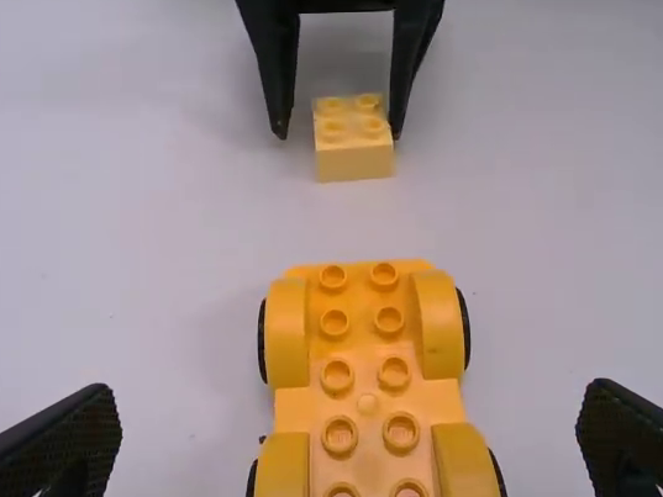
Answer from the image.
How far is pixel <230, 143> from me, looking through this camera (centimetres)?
about 22.6 cm

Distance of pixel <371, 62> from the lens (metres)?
about 0.262 m

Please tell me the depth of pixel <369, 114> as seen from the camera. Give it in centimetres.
about 20.8 cm

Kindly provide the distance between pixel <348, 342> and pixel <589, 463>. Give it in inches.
about 2.7 in

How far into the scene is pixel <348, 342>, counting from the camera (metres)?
about 0.140 m

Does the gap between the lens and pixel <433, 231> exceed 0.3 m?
no

